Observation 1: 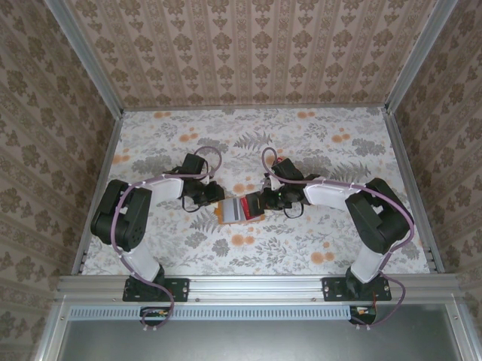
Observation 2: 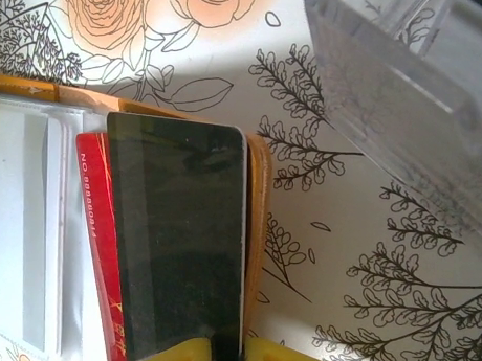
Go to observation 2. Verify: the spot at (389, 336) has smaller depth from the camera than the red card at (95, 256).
yes
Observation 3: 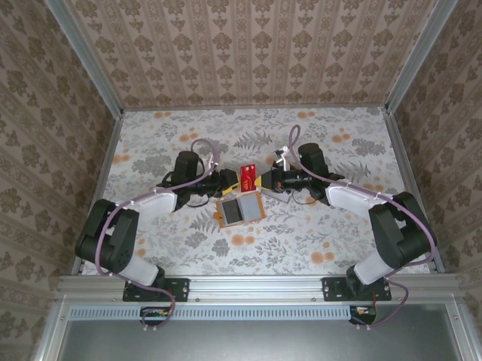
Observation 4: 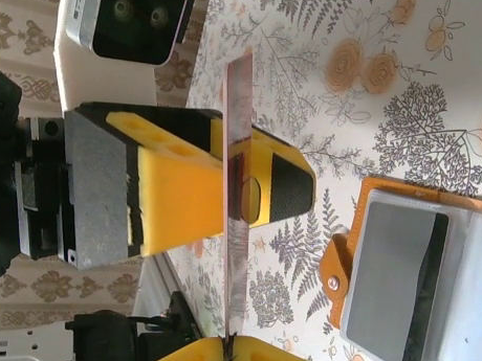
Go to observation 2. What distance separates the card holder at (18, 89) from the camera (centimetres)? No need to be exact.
The card holder at (18, 89) sits 15 centimetres from the camera.
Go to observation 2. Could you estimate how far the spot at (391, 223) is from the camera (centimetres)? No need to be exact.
Measured from the camera, the spot at (391, 223) is 9 centimetres away.
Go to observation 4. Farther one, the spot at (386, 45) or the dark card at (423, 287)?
Checking the spot at (386, 45) against the dark card at (423, 287), the farther from the camera turns out to be the spot at (386, 45).
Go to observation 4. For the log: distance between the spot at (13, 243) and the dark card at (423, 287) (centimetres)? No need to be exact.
In the real scene, the spot at (13, 243) and the dark card at (423, 287) are separated by 23 centimetres, point to point.
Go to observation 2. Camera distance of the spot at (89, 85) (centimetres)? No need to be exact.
The camera is separated from the spot at (89, 85) by 13 centimetres.
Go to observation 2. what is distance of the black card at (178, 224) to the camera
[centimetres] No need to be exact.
Looking through the camera, the black card at (178, 224) is about 10 centimetres away.
